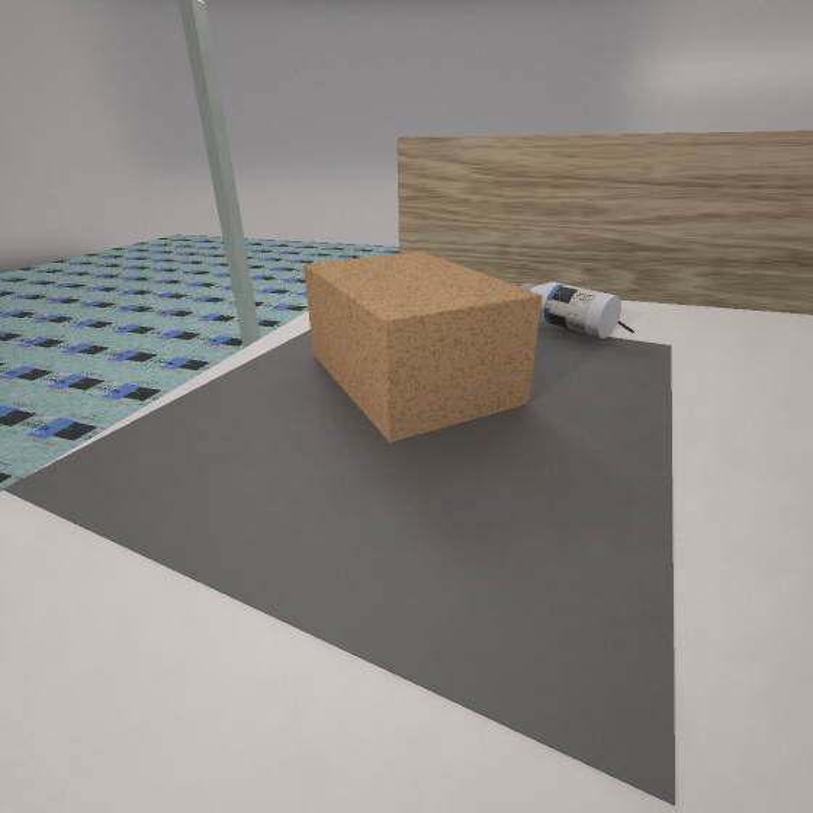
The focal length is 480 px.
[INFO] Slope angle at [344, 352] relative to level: 90°
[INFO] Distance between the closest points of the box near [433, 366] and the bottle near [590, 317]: 0.123 m
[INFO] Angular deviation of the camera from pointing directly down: 61°
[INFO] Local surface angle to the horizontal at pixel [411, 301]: 0°
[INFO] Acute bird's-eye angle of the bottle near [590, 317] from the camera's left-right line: 49°
